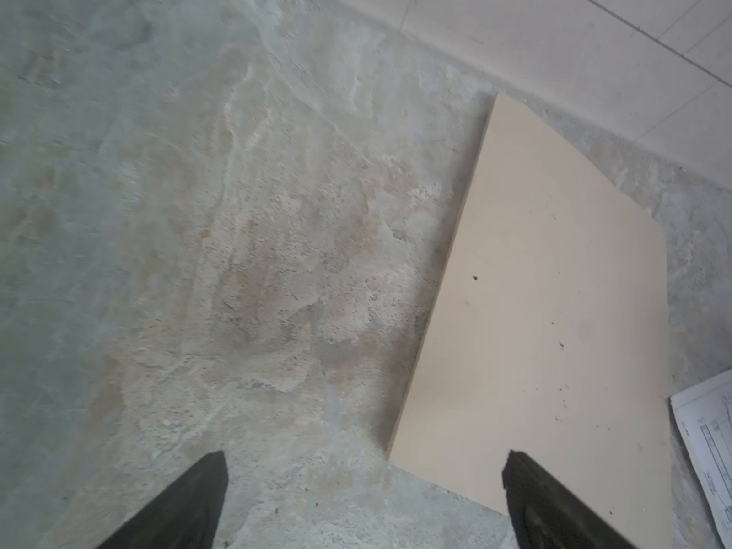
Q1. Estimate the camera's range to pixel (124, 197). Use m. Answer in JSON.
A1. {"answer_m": 0.177}

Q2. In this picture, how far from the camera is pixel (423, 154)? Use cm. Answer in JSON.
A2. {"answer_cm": 26.0}

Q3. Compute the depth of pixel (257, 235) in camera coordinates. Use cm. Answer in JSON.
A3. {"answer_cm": 19.4}

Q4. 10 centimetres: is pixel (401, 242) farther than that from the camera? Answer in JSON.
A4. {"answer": true}

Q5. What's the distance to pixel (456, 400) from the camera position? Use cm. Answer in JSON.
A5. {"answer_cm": 20.0}

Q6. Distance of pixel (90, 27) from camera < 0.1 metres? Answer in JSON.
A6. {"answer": false}

